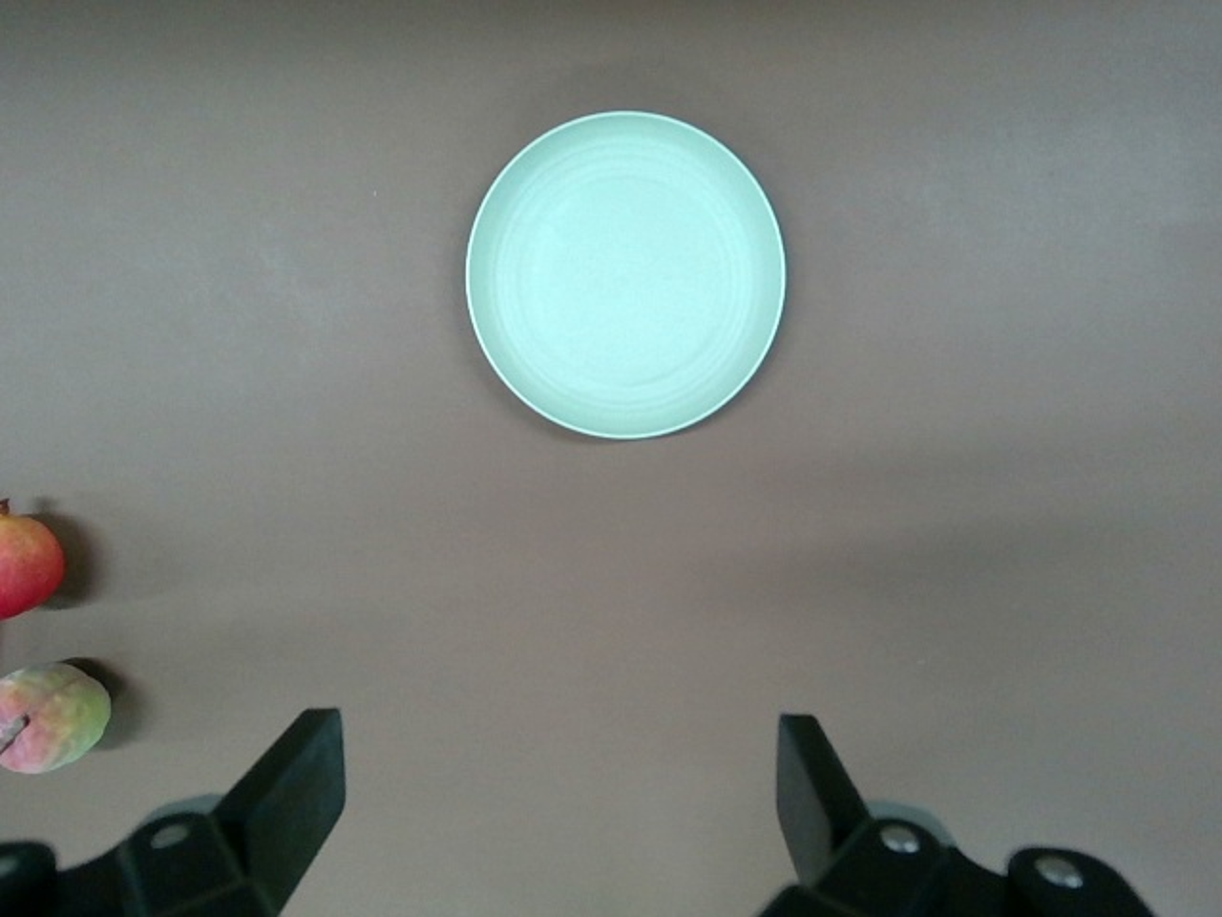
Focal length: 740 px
(1) Which side of the red fruit @ <25, 566> is the green plate @ <625, 276> on in the image, left or right?
Solution: Right
(2) Which way, left or right, should the green plate @ <625, 276> be dragged across the image to reach the peach?
Solution: Left
(3) Is the green plate @ <625, 276> less than 0.13 m wide? (yes/no)
Solution: No
(4) In the image, going from the peach to the green plate @ <625, 276>, is the direction up or down?
Solution: Up
